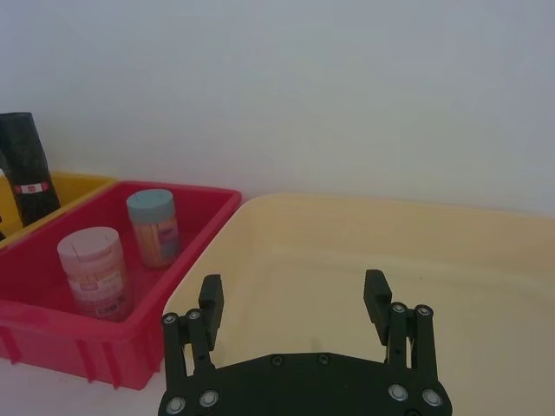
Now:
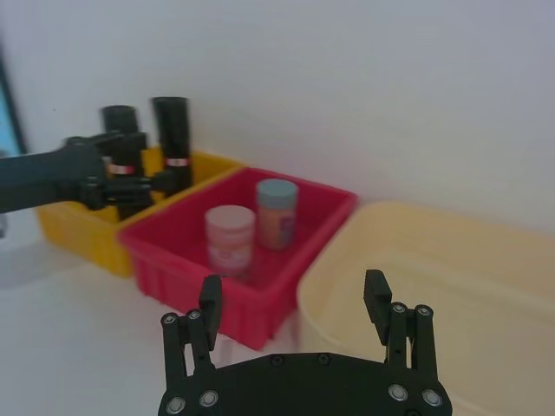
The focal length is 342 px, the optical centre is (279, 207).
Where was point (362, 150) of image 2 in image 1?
[237, 144]
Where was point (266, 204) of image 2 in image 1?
[136, 219]
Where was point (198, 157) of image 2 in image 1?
[60, 179]
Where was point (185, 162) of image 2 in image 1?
[41, 187]
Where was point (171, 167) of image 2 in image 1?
[24, 196]
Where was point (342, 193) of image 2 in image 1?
[225, 192]
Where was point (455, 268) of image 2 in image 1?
[346, 247]
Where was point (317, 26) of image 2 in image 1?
[163, 17]
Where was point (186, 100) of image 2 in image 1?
[29, 114]
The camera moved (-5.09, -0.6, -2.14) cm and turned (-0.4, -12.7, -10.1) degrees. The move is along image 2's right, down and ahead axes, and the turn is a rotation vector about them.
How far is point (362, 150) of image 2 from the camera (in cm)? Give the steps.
Same point in image 1: (237, 144)
Lens distortion: small
Corrected for the turn = (237, 144) rotated by (0.4, 12.7, 10.1) degrees = (325, 142)
Parallax in x = 325 - 362 = -37 px
Pixels from centre = 325 - 279 = 46 px
Depth = (focal length * move right - pixels from centre * move ahead) / parallax = (342 * (-5.09) - 46 * (-2.14)) / (-37) = (-1740.78 - (-98.44)) / (-37) = -1642.34 / (-37) = 44.4 cm
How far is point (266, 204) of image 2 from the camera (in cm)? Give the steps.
Same point in image 1: (136, 219)
Lens distortion: small
Corrected for the turn = (136, 219) rotated by (0.4, 12.7, 10.1) degrees = (219, 199)
Parallax in x = 219 - 266 = -47 px
Pixels from centre = 219 - 279 = -60 px
Depth = (focal length * move right - pixels from centre * move ahead) / parallax = (342 * (-5.09) - (-60) * (-2.14)) / (-47) = (-1740.78 - 128.4) / (-47) = -1869.18 / (-47) = 39.8 cm
